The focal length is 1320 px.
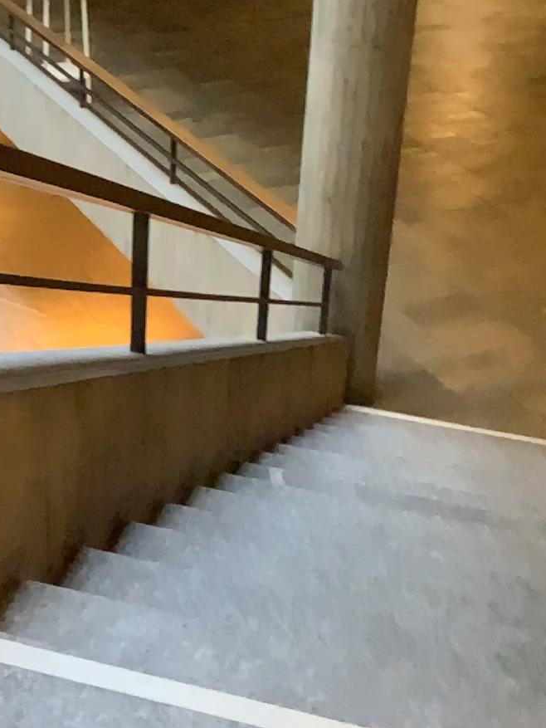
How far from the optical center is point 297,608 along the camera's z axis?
2.67 m

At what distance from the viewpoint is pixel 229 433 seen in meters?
4.08

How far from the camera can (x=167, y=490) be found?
3471 millimetres

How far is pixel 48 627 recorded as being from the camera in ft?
7.70

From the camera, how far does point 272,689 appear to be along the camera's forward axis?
215 cm

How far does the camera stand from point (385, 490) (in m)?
4.21

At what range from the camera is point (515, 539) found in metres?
3.72
